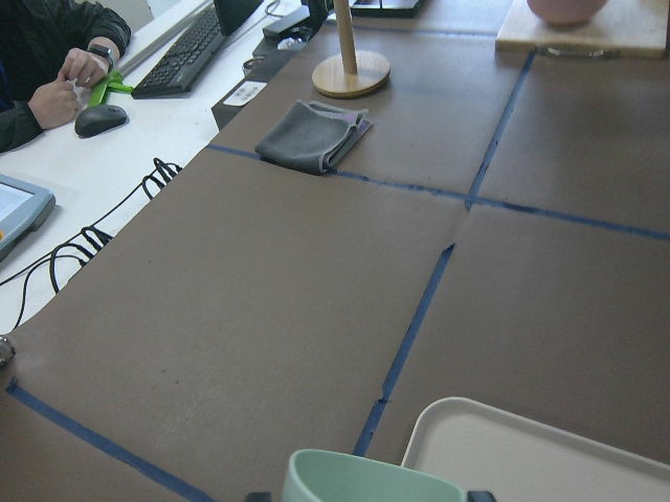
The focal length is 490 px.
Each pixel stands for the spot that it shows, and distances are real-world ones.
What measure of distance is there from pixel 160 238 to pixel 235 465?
0.312m

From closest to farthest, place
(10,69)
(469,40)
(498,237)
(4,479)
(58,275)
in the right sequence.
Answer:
(4,479) → (498,237) → (58,275) → (469,40) → (10,69)

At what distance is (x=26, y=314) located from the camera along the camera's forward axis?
684mm

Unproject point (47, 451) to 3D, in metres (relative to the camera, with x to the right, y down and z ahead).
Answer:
(-0.256, 0.176, 0.430)

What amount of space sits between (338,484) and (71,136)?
104.9cm

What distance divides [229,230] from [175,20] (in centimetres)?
103.3

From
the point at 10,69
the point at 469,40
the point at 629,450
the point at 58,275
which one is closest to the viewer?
the point at 629,450

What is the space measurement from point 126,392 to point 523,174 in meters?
0.493

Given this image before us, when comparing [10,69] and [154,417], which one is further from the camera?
[10,69]

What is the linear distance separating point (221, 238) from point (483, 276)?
0.304m

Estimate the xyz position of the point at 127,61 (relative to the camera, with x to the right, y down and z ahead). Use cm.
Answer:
(-52.4, -48.5, 122.3)

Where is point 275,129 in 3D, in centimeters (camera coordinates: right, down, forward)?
(-8.5, -17.7, 69.1)

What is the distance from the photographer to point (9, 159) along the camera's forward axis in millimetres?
1003

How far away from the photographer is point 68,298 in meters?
0.555

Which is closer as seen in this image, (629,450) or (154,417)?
(629,450)

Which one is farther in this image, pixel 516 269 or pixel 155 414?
pixel 516 269

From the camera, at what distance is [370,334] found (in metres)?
0.461

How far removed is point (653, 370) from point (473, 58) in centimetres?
56.6

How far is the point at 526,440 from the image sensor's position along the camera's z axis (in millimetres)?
371

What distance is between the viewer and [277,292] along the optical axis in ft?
1.687

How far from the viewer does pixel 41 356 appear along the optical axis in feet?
1.655

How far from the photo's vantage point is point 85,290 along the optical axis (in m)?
0.561

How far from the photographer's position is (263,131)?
2.406 ft
